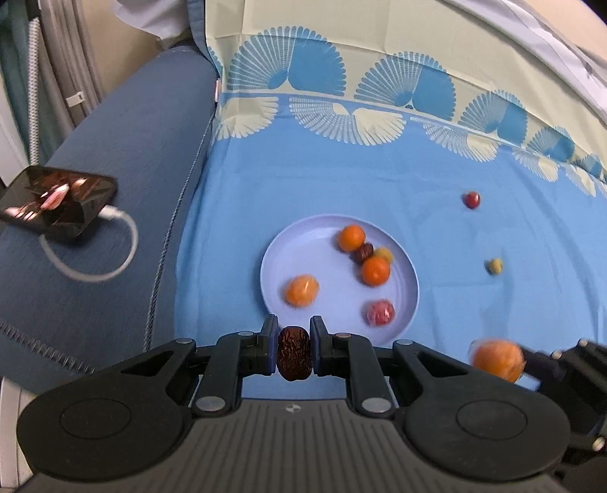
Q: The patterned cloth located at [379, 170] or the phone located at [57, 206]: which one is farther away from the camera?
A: the patterned cloth
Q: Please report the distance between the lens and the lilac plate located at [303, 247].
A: 37.3 cm
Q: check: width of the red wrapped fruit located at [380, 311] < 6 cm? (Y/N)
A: Y
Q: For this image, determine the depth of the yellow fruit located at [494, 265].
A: 36.6 cm
